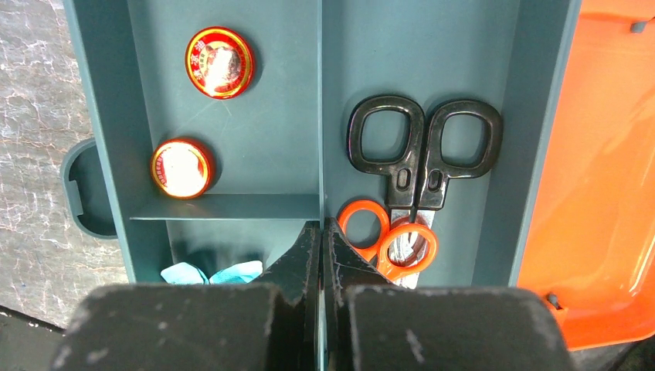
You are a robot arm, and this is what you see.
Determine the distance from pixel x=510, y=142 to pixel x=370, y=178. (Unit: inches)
about 2.3 inches
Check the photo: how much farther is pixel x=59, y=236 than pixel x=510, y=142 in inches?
about 6.7 inches
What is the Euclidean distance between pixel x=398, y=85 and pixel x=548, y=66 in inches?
about 2.0 inches
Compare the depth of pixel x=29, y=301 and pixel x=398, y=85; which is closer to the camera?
pixel x=398, y=85
